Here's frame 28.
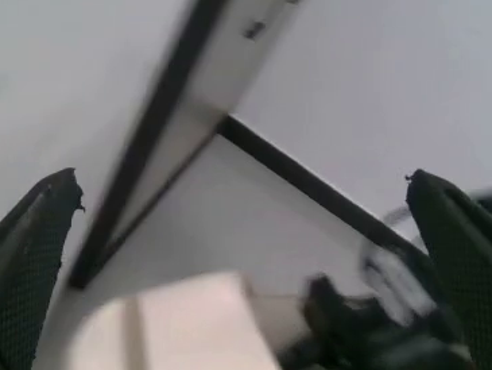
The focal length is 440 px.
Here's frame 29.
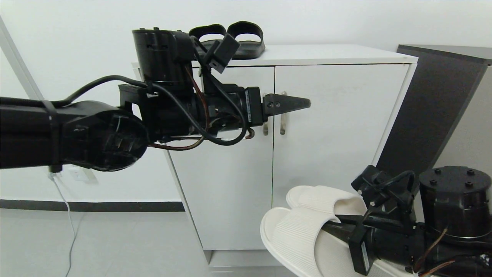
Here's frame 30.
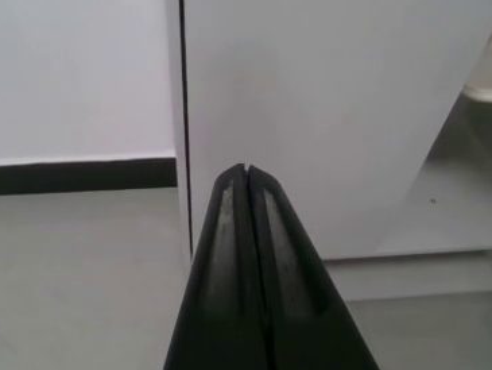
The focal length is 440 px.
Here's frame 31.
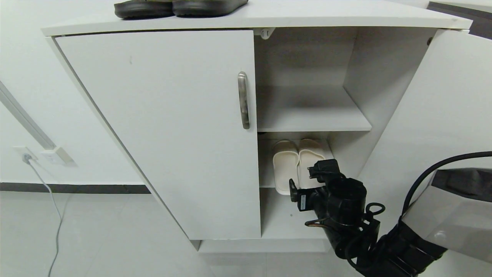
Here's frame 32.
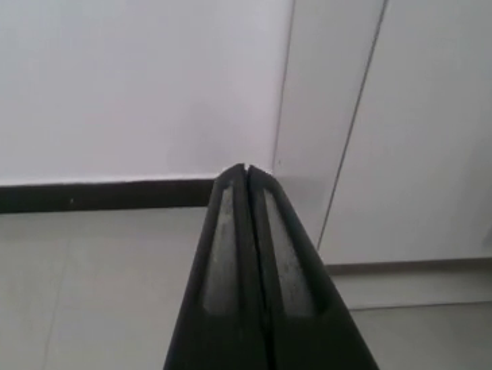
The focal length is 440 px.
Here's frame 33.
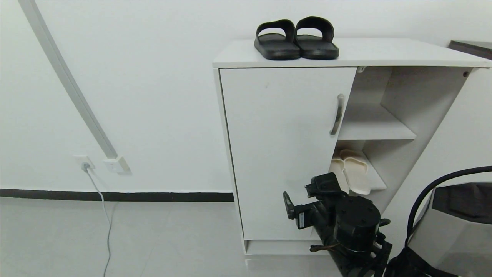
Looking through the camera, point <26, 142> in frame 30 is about 0.56 meters away.
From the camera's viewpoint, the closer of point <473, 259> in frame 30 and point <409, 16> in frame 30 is point <409, 16> in frame 30.
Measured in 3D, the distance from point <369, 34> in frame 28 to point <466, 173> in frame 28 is 0.59 meters.
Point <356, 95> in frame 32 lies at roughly 0.37 meters from the camera.
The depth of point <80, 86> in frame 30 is 0.51 meters.
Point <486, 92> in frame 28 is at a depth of 1.27 meters.
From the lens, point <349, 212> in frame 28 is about 1.30 meters away.
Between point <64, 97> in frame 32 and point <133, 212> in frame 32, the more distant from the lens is point <133, 212> in frame 32.
